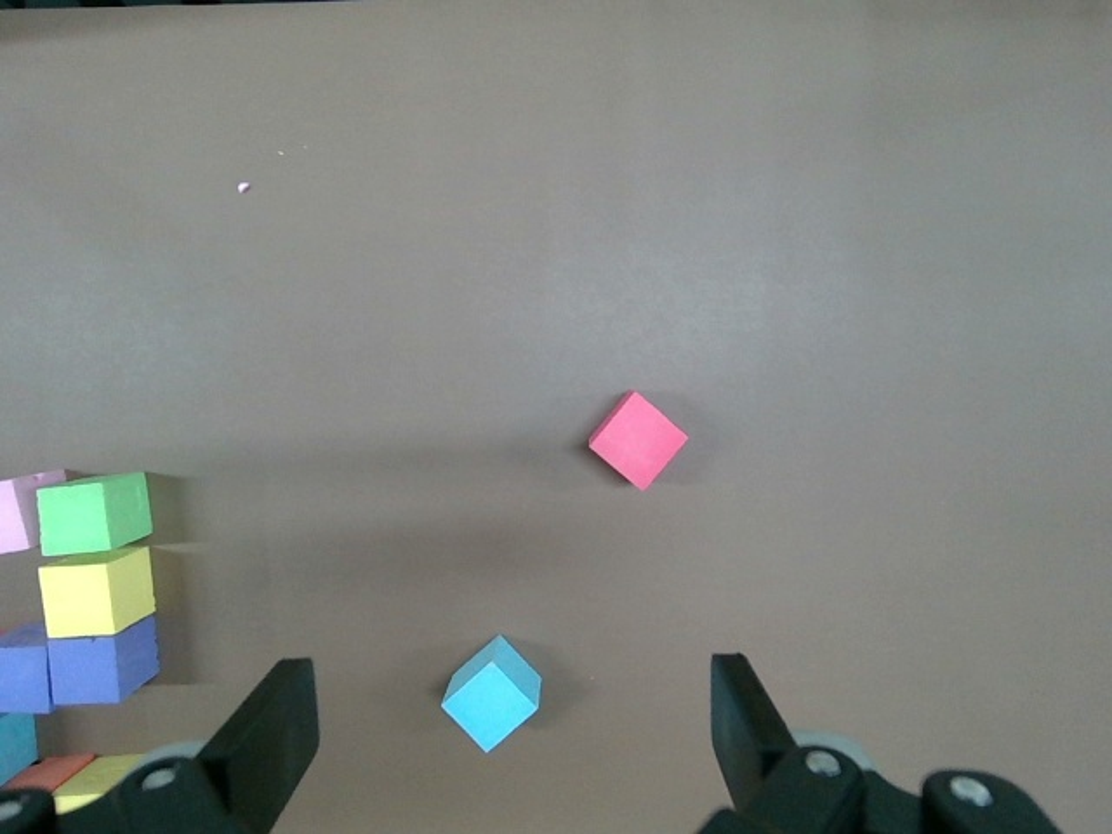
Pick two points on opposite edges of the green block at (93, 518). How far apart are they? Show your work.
Real size: about 6.3 cm
Edges: (89, 477), (98, 552)
Size in the image = sqrt((98 - 89)^2 + (552 - 477)^2) = 76 px
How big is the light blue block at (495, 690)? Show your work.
Real size: about 7.8 cm
Edges: (460, 726), (525, 661)
Size in the image = sqrt((525 - 460)^2 + (726 - 661)^2) = 92 px
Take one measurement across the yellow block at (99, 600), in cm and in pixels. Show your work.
Real size: about 7.2 cm
Edges: (92, 552), (104, 635)
Size in the image = sqrt((104 - 92)^2 + (635 - 552)^2) = 84 px
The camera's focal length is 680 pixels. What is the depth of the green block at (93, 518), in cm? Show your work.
Distance from the camera = focal length * real size / size in the image = 680 * 6.3 / 76 = 56.4 cm
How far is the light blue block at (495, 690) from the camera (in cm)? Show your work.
Distance from the camera = focal length * real size / size in the image = 680 * 7.8 / 92 = 57.7 cm
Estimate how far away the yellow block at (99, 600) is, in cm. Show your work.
Distance from the camera = focal length * real size / size in the image = 680 * 7.2 / 84 = 58.3 cm
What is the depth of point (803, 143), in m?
0.592
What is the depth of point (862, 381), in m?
0.606
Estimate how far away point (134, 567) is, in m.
0.605
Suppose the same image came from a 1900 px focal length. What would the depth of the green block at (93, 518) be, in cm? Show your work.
Distance from the camera = focal length * real size / size in the image = 1900 * 6.3 / 76 = 157.5 cm
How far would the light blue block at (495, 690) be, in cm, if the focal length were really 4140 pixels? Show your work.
Distance from the camera = focal length * real size / size in the image = 4140 * 7.8 / 92 = 351.0 cm
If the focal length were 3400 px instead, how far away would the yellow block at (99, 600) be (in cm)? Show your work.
Distance from the camera = focal length * real size / size in the image = 3400 * 7.2 / 84 = 291.4 cm
